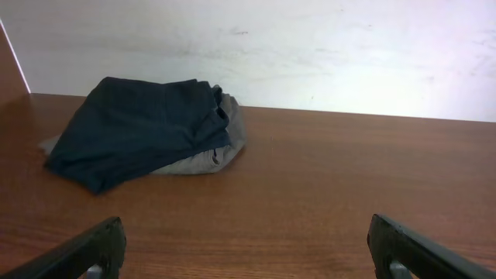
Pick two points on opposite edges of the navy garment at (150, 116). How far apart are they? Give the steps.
True span: about 30.7 cm
Endpoints: (50, 154), (221, 90)
Apparent span = sqrt((221 - 50)^2 + (154 - 90)^2) = 183 px
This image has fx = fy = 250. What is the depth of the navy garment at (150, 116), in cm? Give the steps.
Depth = focal length * true span / apparent span = 250 * 30.7 / 183 = 41.9 cm
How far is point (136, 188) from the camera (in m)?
0.35
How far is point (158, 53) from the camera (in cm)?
56.3
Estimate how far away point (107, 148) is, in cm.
35.3
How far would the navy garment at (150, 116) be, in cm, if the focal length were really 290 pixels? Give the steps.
Depth = focal length * true span / apparent span = 290 * 30.7 / 183 = 48.7 cm
